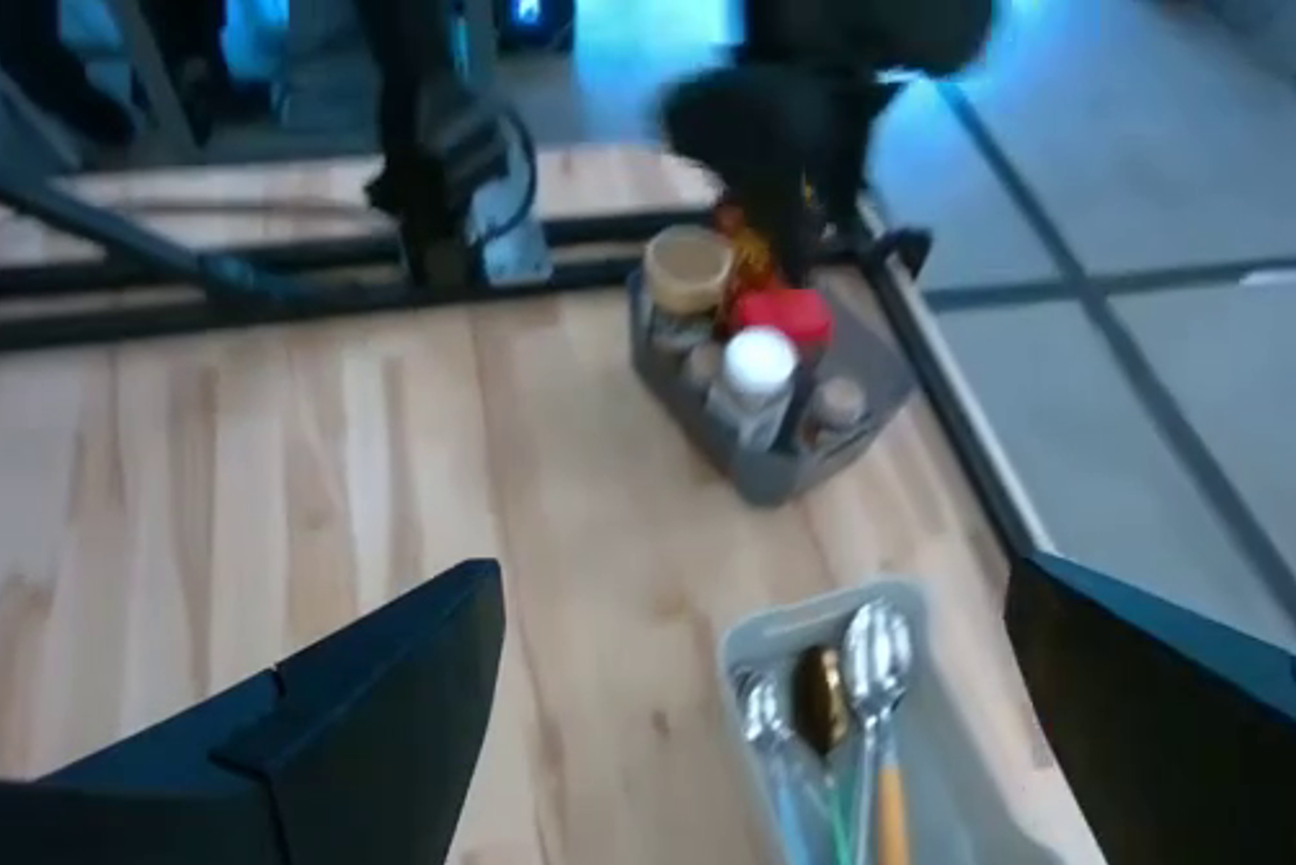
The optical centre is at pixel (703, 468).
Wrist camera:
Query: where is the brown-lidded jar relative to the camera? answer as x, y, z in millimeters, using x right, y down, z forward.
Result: (-5, -140, 603)
